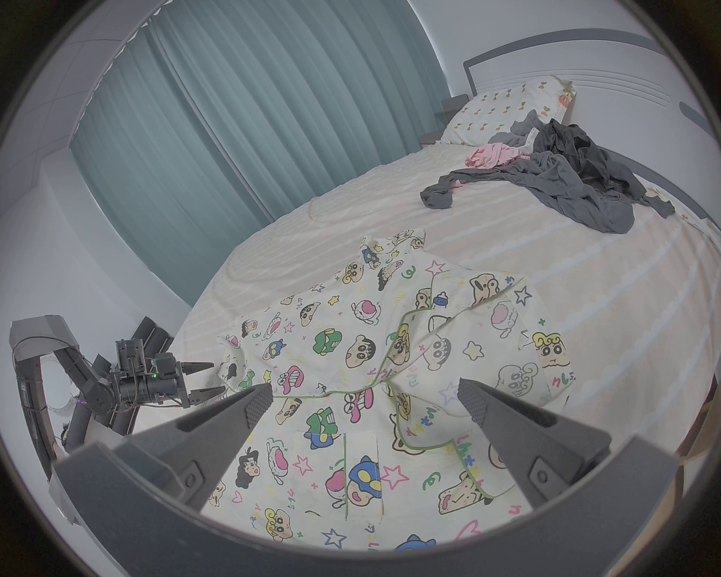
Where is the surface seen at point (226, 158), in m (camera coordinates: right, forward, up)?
(-0.996, 1.103, 0.976)

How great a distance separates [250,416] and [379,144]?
1614mm

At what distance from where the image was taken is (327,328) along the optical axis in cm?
30.9

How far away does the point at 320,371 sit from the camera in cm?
26.3

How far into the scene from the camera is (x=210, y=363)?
1.152 feet

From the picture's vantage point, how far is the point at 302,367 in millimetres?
280

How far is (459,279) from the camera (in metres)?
0.23

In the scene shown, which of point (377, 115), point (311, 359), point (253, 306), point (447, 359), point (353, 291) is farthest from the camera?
point (377, 115)

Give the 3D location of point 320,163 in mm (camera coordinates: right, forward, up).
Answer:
(-290, 1260, 918)

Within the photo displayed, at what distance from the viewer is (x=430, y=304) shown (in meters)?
0.23

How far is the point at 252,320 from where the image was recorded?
1.433 ft

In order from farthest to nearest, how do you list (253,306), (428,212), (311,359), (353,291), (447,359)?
1. (253,306)
2. (428,212)
3. (353,291)
4. (311,359)
5. (447,359)

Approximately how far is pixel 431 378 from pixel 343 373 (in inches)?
4.39

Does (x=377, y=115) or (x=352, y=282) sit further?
(x=377, y=115)

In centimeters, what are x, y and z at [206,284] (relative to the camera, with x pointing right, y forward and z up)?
(-168.2, 179.6, 5.3)

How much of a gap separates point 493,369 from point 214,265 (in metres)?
2.22

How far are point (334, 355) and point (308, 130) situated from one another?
1492mm

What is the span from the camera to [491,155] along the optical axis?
395 millimetres

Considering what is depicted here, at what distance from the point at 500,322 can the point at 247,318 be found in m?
0.53

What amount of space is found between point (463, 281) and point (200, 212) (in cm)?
197.3

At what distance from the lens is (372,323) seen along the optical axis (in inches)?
11.01

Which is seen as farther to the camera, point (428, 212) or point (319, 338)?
point (428, 212)

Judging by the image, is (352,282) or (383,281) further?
(352,282)
